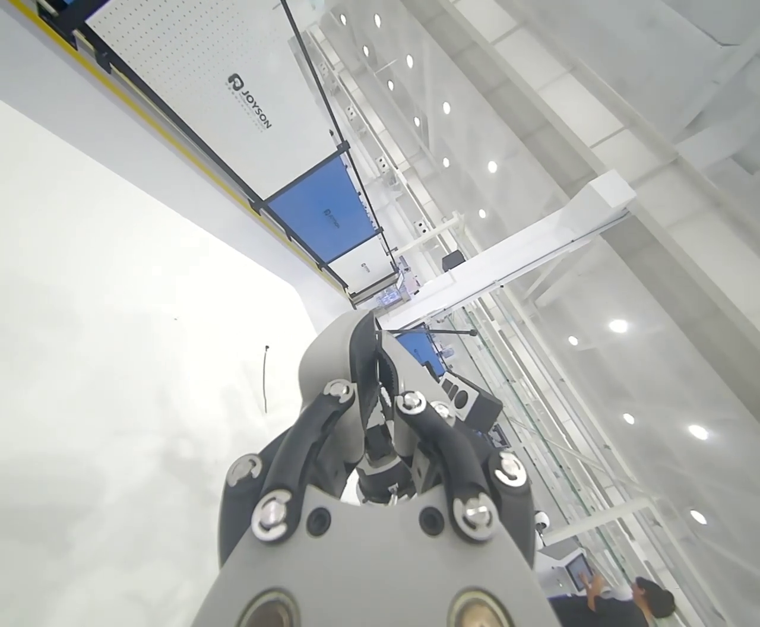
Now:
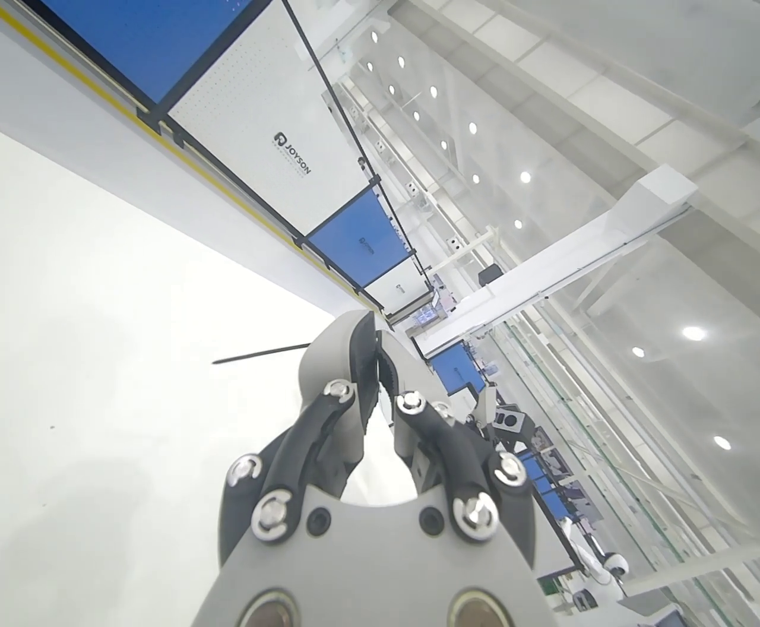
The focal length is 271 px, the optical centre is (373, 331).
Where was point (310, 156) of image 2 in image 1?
[271, 108]
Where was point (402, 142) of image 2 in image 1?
[374, 112]
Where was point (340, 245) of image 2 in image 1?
[303, 215]
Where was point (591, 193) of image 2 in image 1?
[548, 190]
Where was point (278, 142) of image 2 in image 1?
[232, 86]
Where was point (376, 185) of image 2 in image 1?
[345, 153]
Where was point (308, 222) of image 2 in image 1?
[267, 185]
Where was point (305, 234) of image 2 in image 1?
[264, 198]
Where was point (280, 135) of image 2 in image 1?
[235, 78]
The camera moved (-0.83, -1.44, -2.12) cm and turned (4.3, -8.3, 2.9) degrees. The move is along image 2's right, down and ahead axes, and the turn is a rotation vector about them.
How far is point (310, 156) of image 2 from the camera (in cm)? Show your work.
In image 1: (271, 108)
Lens distortion: small
Without the rotation = (271, 108) rotated by (-4.3, 8.3, -2.9) degrees = (309, 153)
Parallax in y = 153 − 156 = -3 px, too small to triangulate
Depth ≈ 195.6 cm
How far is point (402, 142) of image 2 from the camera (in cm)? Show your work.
In image 1: (374, 112)
Lens distortion: small
Without the rotation = (374, 112) rotated by (-4.3, 8.3, -2.9) degrees = (402, 141)
Parallax in y = 141 − 142 = -1 px, too small to triangulate
Depth ≈ 527.1 cm
